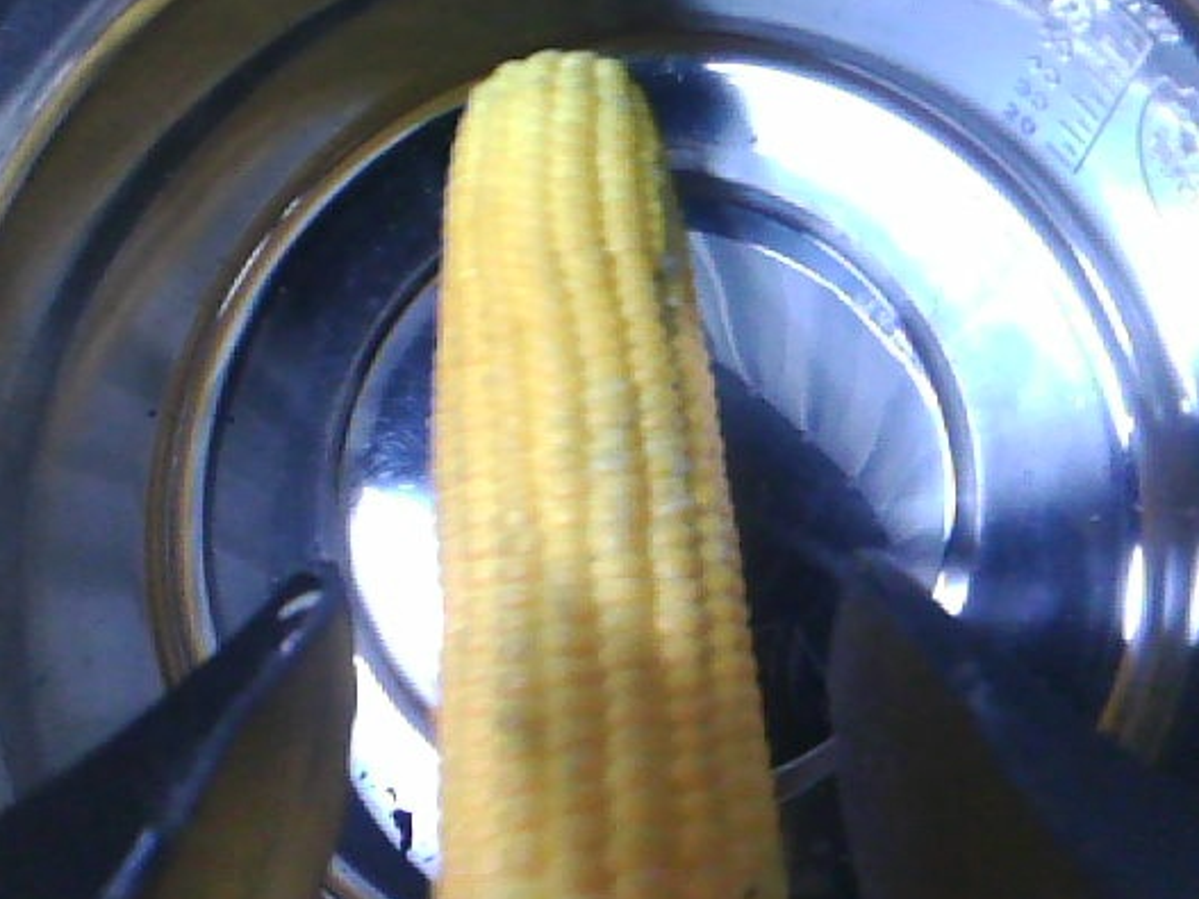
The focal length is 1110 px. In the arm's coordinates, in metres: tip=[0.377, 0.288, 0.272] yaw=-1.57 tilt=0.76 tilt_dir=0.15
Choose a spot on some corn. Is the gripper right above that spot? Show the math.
Corn: pixel (604, 745)
Spot straight below the gripper: (618, 657)
Error right in the picture ≈ -0.002 m
Error up in the picture ≈ -0.010 m
Picture right, in the arm's axes = (cos(yaw), sin(yaw)) = (cos(-1.57), sin(-1.57)) = (0.001, -1.000)
Picture up, in the arm's axes = (-sin(yaw), cos(yaw)) = (1.000, 0.001)
Move = error right × picture right + error up × picture up = -0.002 × (0.001, -1.000) + (-0.010) × (1.000, 0.001) = (-0.010, 0.002) m
Target = tip + move = (0.377, 0.288) + (-0.010, 0.002) = (0.367, 0.290) m
Distance to move = √((-0.010)² + 0.002²) = 0.010 m
Lined up (within 0.02 m)? 0.010 < 0.02, so yes
